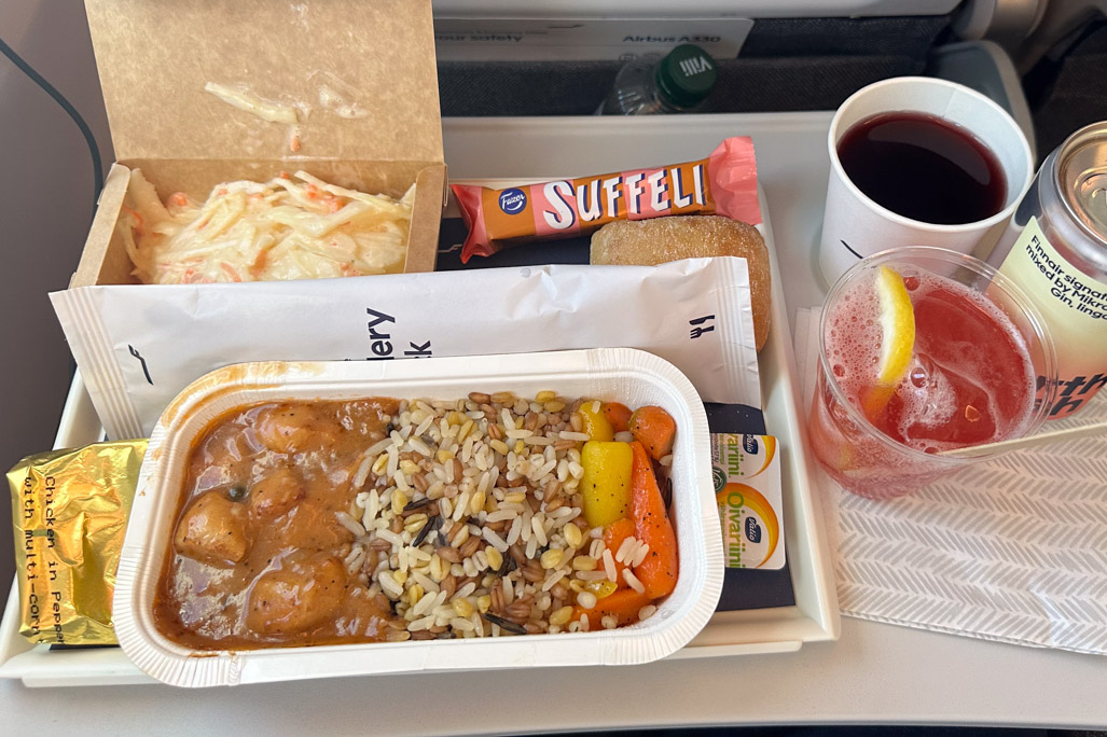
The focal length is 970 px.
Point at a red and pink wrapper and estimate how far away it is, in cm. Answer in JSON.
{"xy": [611, 199], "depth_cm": 37.7}
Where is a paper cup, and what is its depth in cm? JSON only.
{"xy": [890, 227], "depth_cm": 32.3}
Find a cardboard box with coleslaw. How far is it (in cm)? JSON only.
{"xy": [264, 108], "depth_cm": 36.3}
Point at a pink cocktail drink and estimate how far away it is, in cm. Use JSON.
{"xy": [938, 377], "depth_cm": 31.4}
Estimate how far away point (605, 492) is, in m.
0.322
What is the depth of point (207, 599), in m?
0.304
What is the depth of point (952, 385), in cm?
31.4
